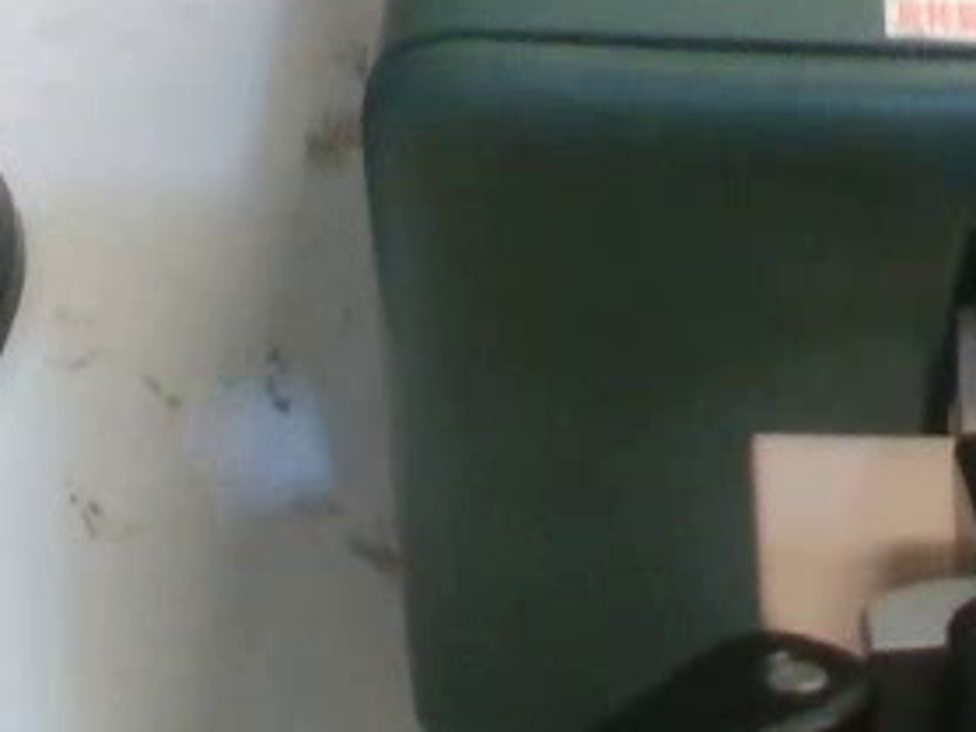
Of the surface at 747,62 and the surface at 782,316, the surface at 782,316 is lower.
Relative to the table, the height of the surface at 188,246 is 0.000m.
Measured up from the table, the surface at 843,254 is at 0.134m.
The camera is 0.301m above the table.
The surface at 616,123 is 0.150m above the table.
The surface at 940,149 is 0.150m above the table.
